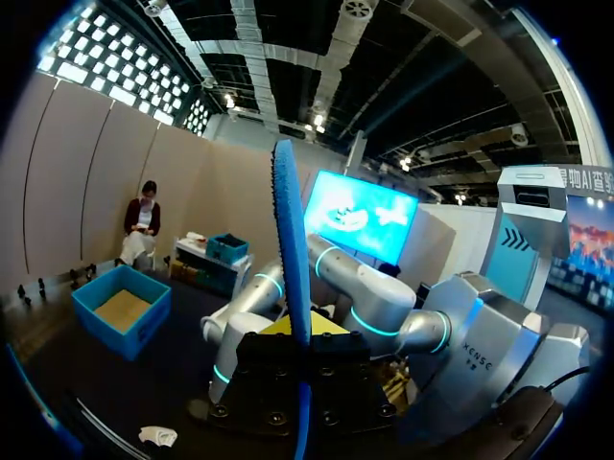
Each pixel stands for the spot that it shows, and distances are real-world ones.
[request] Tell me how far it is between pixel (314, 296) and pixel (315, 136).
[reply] 607.3cm
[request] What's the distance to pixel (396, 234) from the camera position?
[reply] 170.7cm
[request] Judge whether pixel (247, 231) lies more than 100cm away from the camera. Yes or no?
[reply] Yes
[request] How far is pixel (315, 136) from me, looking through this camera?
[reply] 661.5cm
